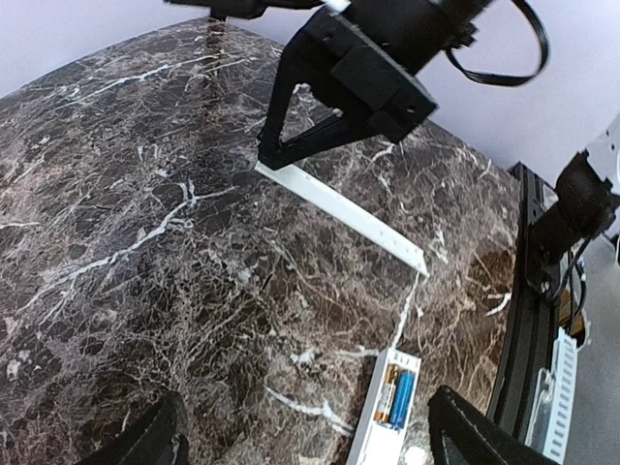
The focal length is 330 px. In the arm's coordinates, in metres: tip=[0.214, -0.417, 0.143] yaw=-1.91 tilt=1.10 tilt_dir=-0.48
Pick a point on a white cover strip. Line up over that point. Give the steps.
White cover strip: pixel (292, 176)
Spot straight below the gripper: (258, 434)
Error right in the image ≈ 0.001 m
Error up in the image ≈ 0.147 m
Image right, in the arm's axes = (cos(yaw), sin(yaw)) = (cos(-1.91), sin(-1.91)) = (-0.333, -0.943)
Image up, in the arm's axes = (-sin(yaw), cos(yaw)) = (0.943, -0.333)
Move = error right * image right + error up * image up = 0.001 * (-0.333, -0.943) + 0.147 * (0.943, -0.333) = (0.138, -0.050) m
Target = tip + move = (0.214, -0.417) + (0.138, -0.050) = (0.352, -0.467) m
Distance to move = sqrt(0.138^2 + (-0.050)^2) = 0.147 m
Lined up before the move (within 0.02 m)? 0.147 >= 0.02, so no
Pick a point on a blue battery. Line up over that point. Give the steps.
Blue battery: pixel (408, 378)
Spot straight below the gripper: (258, 434)
Error right in the image ≈ 0.104 m
Error up in the image ≈ 0.038 m
Image right, in the arm's axes = (cos(yaw), sin(yaw)) = (cos(-1.91), sin(-1.91)) = (-0.333, -0.943)
Image up, in the arm's axes = (-sin(yaw), cos(yaw)) = (0.943, -0.333)
Move = error right * image right + error up * image up = 0.104 * (-0.333, -0.943) + 0.038 * (0.943, -0.333) = (0.001, -0.111) m
Target = tip + move = (0.214, -0.417) + (0.001, -0.111) = (0.215, -0.528) m
Distance to move = sqrt(0.001^2 + (-0.111)^2) = 0.111 m
Lined up before the move (within 0.02 m)? 0.111 >= 0.02, so no
